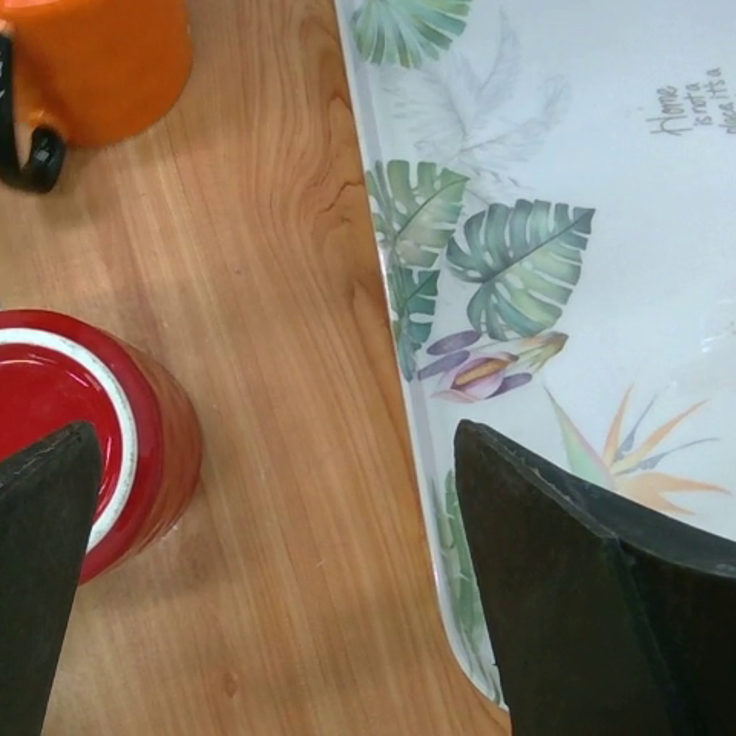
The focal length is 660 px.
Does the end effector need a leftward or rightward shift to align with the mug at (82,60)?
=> Left.
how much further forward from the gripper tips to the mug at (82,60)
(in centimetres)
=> ~13.7 centimetres.
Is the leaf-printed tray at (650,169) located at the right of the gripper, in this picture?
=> Yes.
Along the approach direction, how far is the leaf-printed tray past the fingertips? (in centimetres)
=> ~16.0 centimetres.
